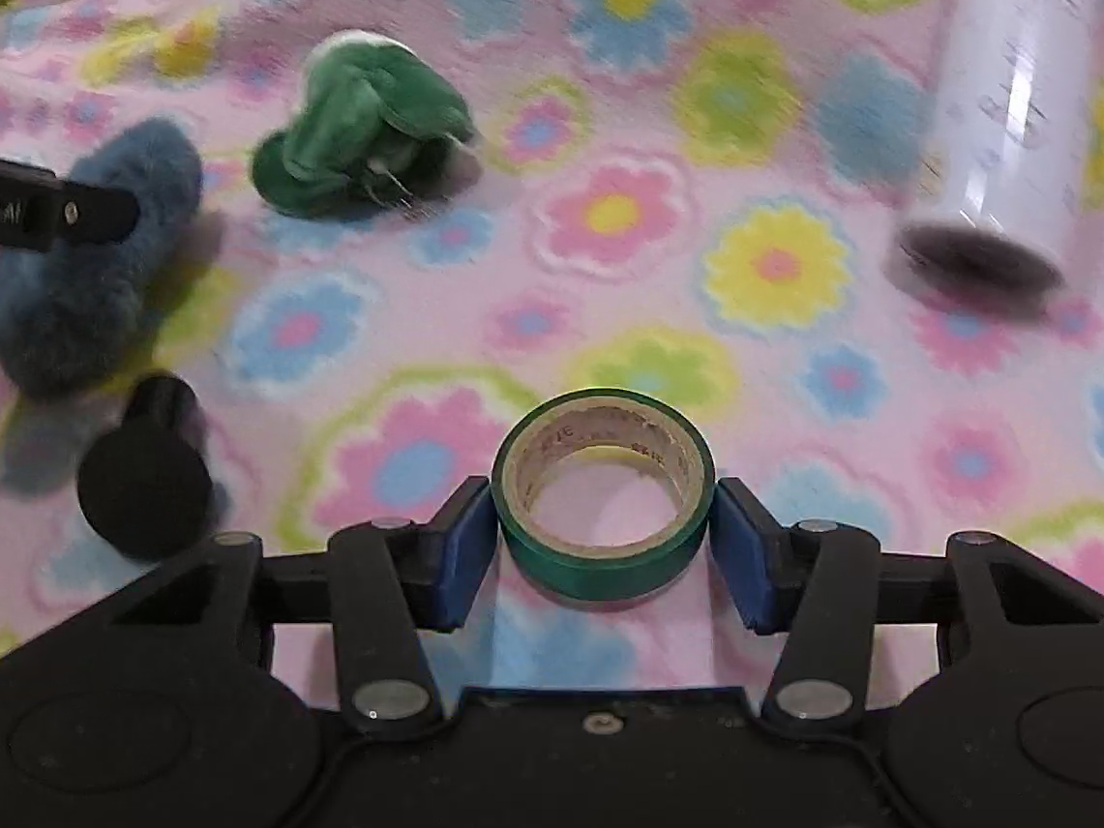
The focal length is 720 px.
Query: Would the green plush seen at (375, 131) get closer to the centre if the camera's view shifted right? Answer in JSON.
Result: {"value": "no"}
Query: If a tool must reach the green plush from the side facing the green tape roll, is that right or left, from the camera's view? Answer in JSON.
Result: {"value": "right"}
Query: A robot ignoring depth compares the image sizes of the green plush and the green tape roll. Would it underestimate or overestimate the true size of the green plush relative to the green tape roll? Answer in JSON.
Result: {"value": "underestimate"}
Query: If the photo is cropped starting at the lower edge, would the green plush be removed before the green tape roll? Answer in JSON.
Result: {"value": "no"}
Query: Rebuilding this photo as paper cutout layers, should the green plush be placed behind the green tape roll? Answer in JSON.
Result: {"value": "yes"}
